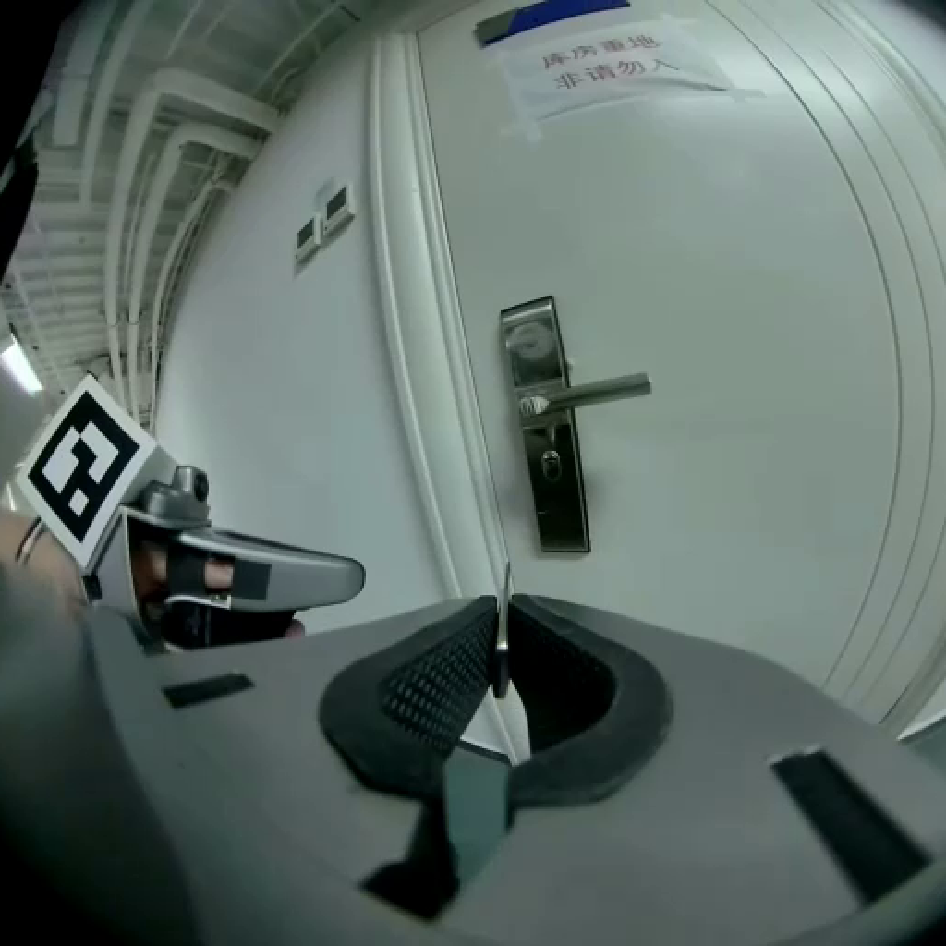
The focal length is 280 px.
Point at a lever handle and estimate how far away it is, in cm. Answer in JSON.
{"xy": [632, 385], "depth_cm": 23.8}
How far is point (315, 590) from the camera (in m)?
0.125
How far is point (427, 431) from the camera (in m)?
0.391
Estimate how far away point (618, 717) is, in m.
0.041
